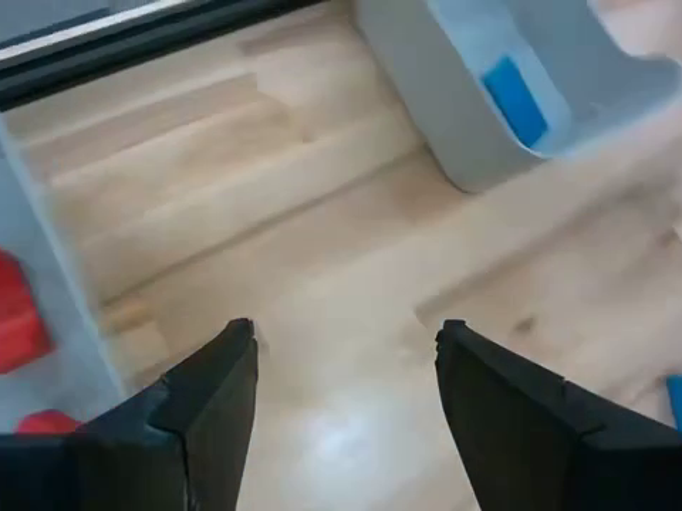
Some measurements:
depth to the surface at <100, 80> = 29.1 cm
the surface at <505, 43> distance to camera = 37.2 cm
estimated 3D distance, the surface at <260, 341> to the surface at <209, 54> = 19.9 cm
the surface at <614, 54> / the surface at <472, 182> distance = 13.1 cm
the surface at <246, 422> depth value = 8.9 cm
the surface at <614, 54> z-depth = 32.6 cm
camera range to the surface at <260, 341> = 27.9 cm
